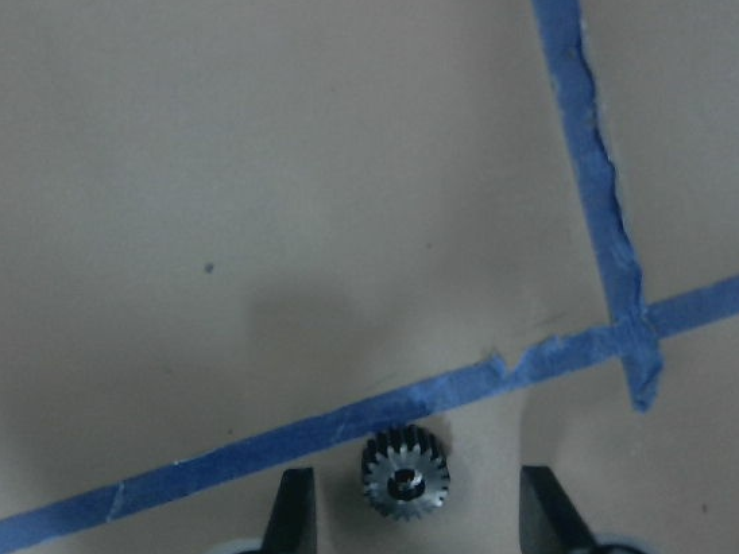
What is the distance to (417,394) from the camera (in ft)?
0.520

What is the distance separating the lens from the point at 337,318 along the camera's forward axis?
0.501ft

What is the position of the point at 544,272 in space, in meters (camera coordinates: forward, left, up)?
(0.151, -0.042, 0.001)

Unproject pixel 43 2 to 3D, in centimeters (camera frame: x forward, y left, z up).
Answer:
(13.3, 6.9, 5.9)

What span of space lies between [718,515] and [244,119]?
161mm

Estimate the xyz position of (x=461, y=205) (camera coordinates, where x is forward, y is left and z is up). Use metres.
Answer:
(0.146, -0.022, 0.017)

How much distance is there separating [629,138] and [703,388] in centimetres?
6.8

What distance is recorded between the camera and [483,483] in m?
0.165

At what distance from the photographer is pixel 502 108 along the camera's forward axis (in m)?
0.141

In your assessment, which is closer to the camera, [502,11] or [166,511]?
[502,11]

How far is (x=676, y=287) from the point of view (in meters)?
0.153

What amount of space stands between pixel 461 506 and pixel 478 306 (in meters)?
0.056

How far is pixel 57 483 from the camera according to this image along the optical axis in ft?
0.533

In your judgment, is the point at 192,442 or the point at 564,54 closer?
the point at 564,54

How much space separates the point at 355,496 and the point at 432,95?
10.3cm

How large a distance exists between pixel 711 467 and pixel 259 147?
14.3 cm

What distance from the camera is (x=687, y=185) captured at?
147 mm

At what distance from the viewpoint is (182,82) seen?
13.8 cm

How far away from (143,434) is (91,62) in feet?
0.296

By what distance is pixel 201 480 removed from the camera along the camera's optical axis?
16.3cm

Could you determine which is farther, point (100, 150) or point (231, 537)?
point (231, 537)
